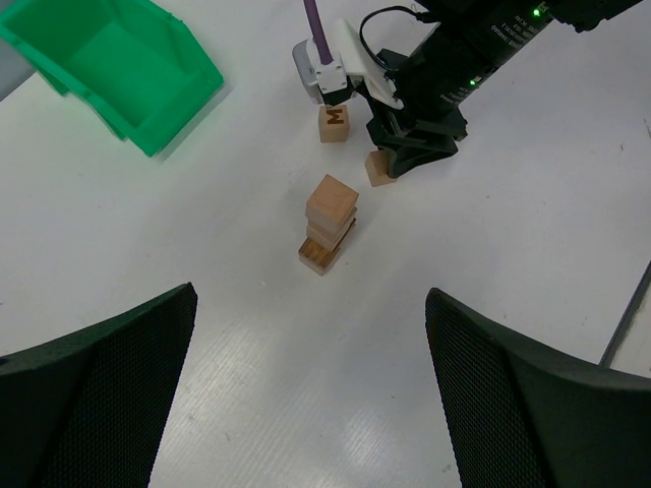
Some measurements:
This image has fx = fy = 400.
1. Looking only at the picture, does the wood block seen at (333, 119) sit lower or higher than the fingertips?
higher
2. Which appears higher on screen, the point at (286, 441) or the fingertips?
the fingertips
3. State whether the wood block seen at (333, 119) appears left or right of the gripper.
right
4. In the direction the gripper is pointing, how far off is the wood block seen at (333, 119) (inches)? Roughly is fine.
12
